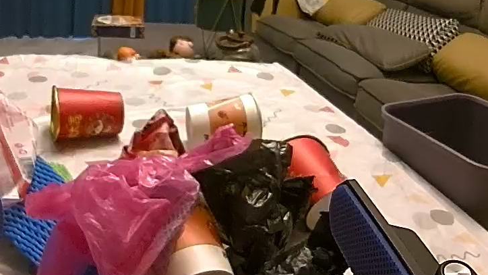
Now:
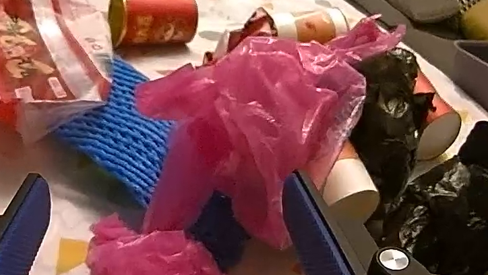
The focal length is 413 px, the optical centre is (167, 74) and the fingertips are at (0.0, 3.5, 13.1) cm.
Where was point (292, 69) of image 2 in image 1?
[119, 188]
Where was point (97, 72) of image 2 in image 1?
[19, 174]
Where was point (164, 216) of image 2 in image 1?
out of view
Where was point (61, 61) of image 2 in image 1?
out of view
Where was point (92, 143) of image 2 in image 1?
[13, 230]
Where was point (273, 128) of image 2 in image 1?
[100, 232]
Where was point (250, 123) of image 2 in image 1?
[86, 228]
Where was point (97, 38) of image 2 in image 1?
[24, 144]
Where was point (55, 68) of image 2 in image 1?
out of view
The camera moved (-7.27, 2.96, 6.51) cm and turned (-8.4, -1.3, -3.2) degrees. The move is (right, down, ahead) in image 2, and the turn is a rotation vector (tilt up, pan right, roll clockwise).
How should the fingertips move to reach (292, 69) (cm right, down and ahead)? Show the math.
In image 1: (119, 188)
Lens distortion: small
Without the rotation = (119, 188) rotated by (8.4, 1.3, 3.2) degrees = (125, 122)
Parallax in x = 125 - 292 = -167 px
Pixels from centre = 125 - 167 = -42 px
Depth = (focal length * move right - pixels from centre * move ahead) / parallax = (413 * (-7.27) - (-42) * 6.51) / (-167) = (-3002.51 - (-273.42)) / (-167) = -2729.09 / (-167) = 16.3 cm
Right of the camera: about 5.1 cm
Down from the camera: about -0.2 cm
From the fingertips = (right, down, depth) - fingertips = (5.1, -0.2, 16.3) - (0.0, 3.5, 13.1) = (5.1, -3.7, 3.2) cm
Between the fingers? no
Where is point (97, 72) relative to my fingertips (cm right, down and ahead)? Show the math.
In image 1: (19, 174)
Lens distortion: too large to triangulate
Depth: about 27.3 cm
Right of the camera = (x - centre x) * depth / focal length = (97 - 167) * 27.3 / 413 = -4.6 cm
Down from the camera = (y - centre y) * depth / focal length = (72 - 74) * 27.3 / 413 = -0.1 cm
From the fingertips = (right, down, depth) - fingertips = (-4.6, -0.1, 27.3) - (0.0, 3.5, 13.1) = (-4.6, -3.6, 14.2) cm
Between the fingers? no
